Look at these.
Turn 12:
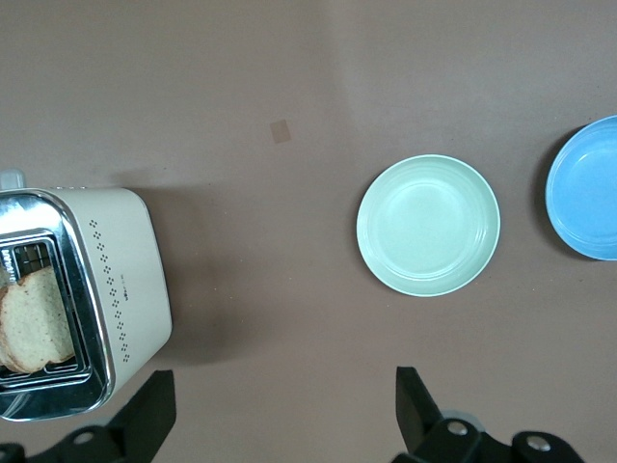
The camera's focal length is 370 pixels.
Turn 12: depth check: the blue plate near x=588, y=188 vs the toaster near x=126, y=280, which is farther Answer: blue plate
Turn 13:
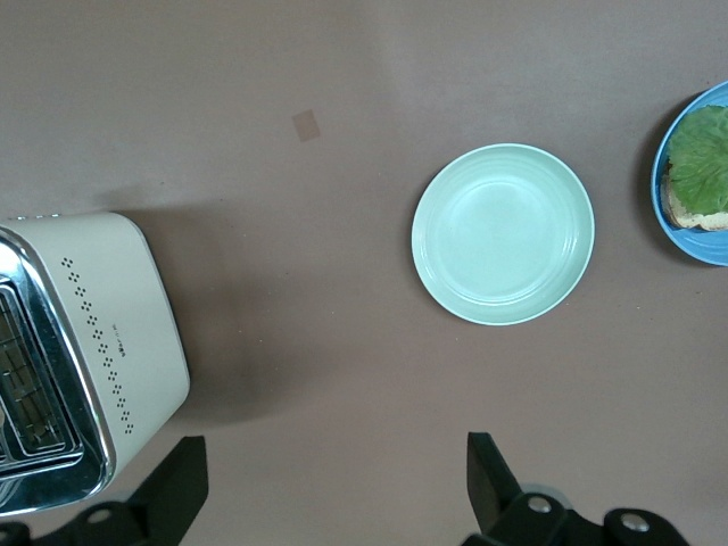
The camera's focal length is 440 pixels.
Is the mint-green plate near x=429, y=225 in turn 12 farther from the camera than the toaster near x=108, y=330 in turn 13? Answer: Yes.
